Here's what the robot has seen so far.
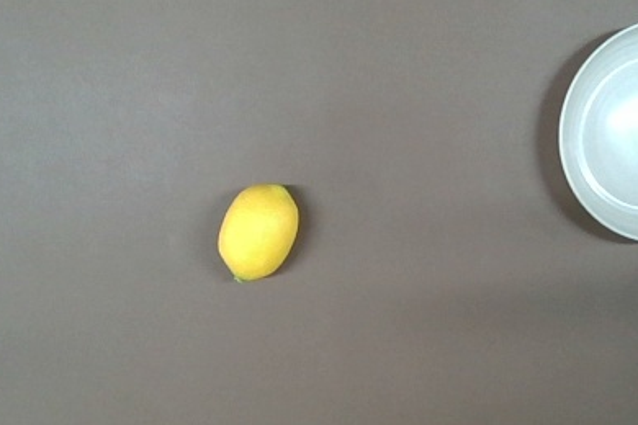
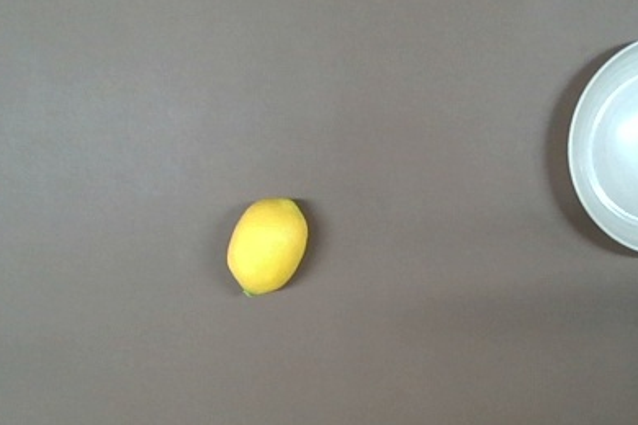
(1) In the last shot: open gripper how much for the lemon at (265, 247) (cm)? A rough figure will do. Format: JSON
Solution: {"answer_cm": 7}
